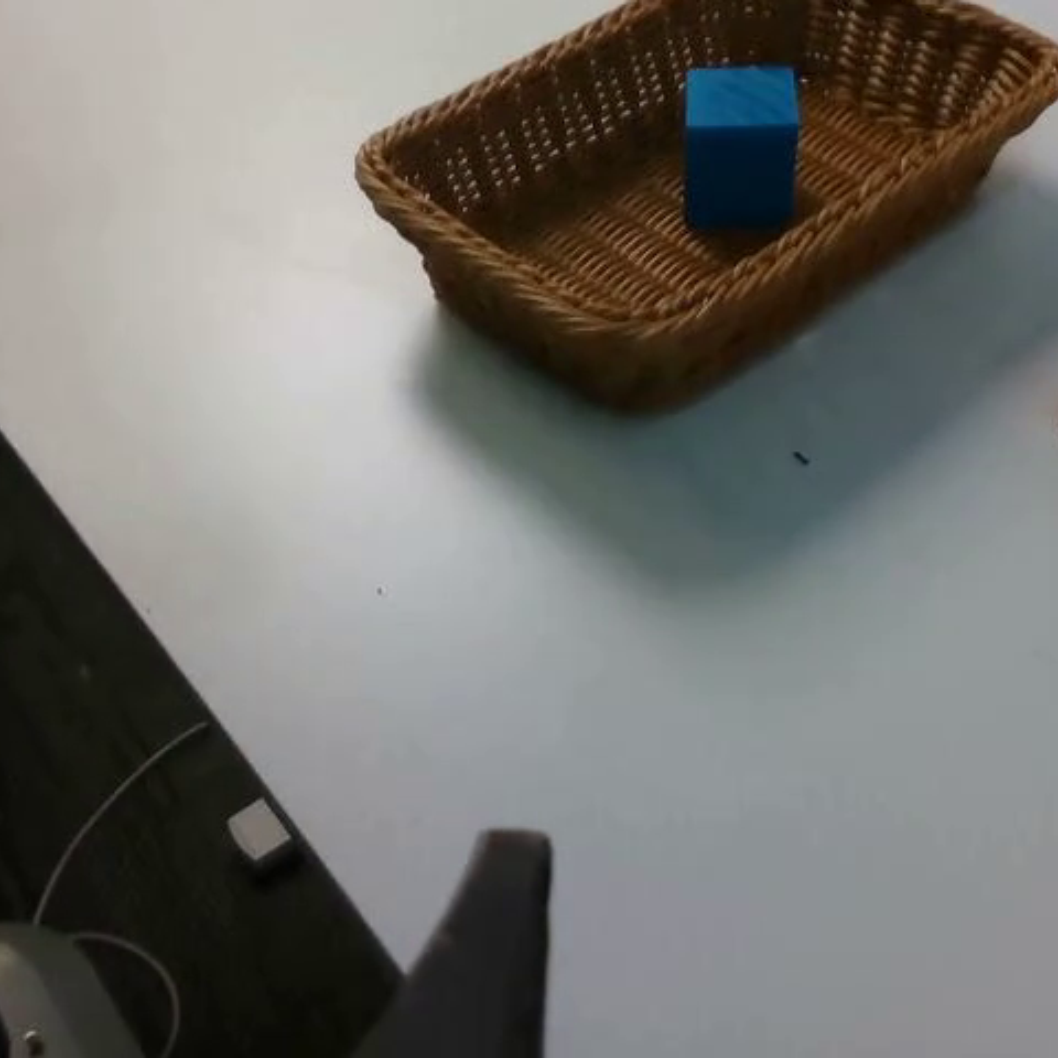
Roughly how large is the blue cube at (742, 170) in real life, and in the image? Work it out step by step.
Real size ≈ 7.1 cm
Endpoints: (742, 67), (742, 228)
Size in pixels = 228 - 67 = 161 px
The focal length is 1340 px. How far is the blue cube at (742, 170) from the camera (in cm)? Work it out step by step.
Depth = focal length * real size / size in pixels = 1340 * 7.1 / 161 = 59.1 cm
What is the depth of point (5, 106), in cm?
77.0
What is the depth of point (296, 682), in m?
0.487
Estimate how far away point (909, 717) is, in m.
0.463
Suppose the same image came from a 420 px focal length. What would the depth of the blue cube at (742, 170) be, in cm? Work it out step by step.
Depth = focal length * real size / size in pixels = 420 * 7.1 / 161 = 18.5 cm
